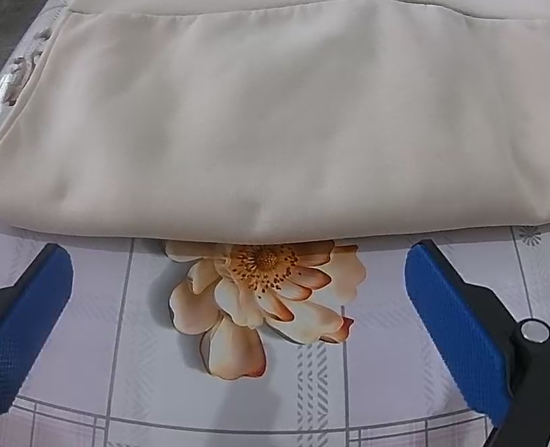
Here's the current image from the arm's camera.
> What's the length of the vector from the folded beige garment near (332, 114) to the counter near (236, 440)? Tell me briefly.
Straight line: 159 millimetres.
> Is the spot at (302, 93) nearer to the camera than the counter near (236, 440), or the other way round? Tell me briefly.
The counter near (236, 440) is closer to the camera.
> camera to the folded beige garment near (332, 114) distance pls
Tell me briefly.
Approximately 203 millimetres.
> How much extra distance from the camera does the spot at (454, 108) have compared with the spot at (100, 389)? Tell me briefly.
It's 32 millimetres deeper.
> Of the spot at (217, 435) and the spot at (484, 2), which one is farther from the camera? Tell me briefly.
The spot at (484, 2) is farther.
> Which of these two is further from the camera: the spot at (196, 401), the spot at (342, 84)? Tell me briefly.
The spot at (342, 84) is the farther one.
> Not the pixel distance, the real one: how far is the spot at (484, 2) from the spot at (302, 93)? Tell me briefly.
About 186 millimetres, straight-line.
